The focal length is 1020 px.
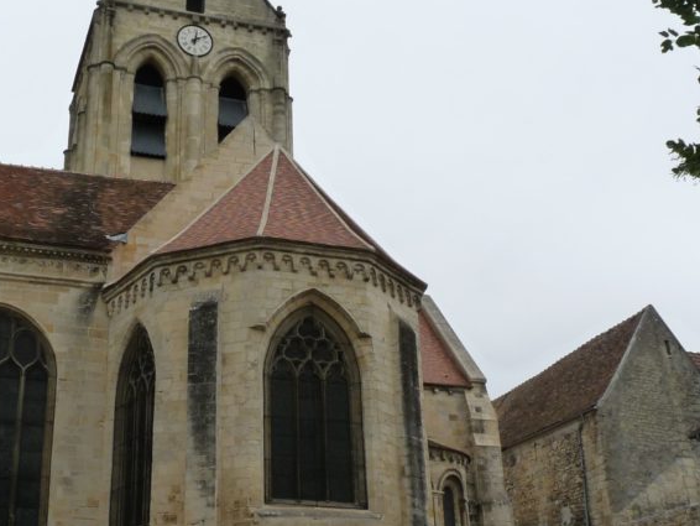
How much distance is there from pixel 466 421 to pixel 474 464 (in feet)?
3.04

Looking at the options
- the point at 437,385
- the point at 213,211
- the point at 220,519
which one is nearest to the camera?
the point at 220,519

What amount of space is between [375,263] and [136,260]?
4.55 meters

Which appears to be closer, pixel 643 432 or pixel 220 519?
pixel 220 519

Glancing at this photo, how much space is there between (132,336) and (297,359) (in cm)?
306

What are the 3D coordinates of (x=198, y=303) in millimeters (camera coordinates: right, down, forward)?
(-2352, 633, 15634)

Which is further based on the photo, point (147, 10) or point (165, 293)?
point (147, 10)

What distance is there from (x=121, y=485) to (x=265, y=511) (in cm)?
324

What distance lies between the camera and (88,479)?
16.7 m

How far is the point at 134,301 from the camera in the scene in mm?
16846

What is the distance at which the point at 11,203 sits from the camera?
19328 millimetres

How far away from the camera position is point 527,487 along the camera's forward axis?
32.8 meters

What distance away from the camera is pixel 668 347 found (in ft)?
105

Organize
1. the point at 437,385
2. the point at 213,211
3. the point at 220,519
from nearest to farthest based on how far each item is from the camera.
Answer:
the point at 220,519, the point at 213,211, the point at 437,385

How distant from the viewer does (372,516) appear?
14.8 meters

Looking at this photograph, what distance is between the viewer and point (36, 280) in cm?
1760

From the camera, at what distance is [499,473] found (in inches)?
812

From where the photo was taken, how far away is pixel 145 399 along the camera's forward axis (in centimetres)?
1633

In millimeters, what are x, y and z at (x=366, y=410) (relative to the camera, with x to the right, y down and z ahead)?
(247, 2253, 15604)

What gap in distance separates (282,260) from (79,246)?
170 inches

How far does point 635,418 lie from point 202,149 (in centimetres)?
1455

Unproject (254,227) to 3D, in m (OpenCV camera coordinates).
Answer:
(-1.55, -0.58, 16.40)

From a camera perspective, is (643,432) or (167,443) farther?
(643,432)
